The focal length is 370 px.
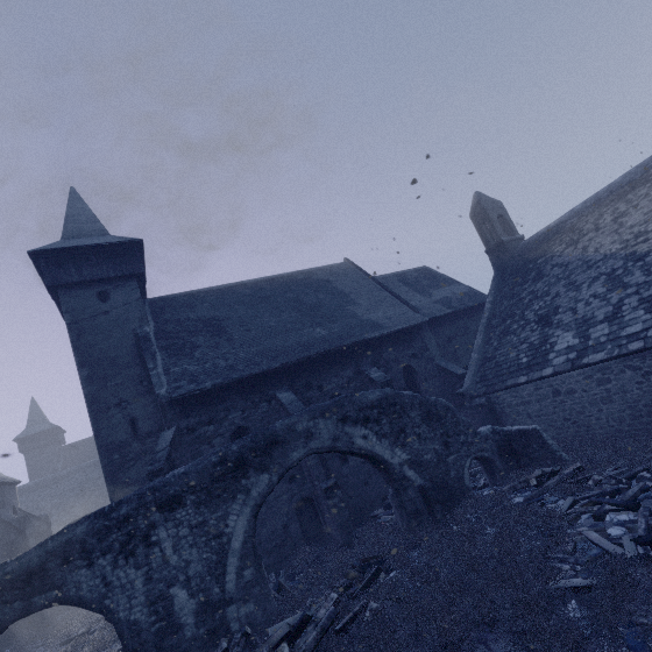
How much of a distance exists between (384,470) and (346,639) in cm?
485

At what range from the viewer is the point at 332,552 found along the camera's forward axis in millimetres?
12544

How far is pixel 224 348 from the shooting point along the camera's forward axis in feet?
54.0

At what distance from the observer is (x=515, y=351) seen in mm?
15857

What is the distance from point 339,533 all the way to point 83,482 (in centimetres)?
3154

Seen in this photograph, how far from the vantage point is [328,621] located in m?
7.83

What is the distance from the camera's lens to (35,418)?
45970 millimetres

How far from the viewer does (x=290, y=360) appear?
1577cm

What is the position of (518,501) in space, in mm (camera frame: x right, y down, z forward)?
(5422, 4947, 10191)

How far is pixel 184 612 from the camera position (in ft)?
28.6

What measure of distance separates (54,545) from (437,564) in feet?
29.2

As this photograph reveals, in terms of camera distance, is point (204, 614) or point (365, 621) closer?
point (365, 621)

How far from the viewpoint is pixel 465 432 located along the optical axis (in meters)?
12.6

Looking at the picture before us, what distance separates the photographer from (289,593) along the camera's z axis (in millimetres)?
10255

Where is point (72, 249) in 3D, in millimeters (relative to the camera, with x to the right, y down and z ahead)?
(-11130, -3317, 16881)

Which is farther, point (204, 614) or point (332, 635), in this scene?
point (204, 614)

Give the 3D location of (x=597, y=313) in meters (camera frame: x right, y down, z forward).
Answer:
(9.64, -0.41, 12.88)

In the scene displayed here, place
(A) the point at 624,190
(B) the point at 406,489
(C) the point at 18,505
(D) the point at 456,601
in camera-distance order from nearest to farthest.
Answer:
1. (D) the point at 456,601
2. (B) the point at 406,489
3. (A) the point at 624,190
4. (C) the point at 18,505

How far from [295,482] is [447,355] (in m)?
10.7

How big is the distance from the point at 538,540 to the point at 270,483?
667 centimetres

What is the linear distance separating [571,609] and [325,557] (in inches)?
316

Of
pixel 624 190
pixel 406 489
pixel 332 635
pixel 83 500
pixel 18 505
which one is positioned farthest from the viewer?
pixel 83 500

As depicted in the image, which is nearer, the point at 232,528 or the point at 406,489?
the point at 232,528
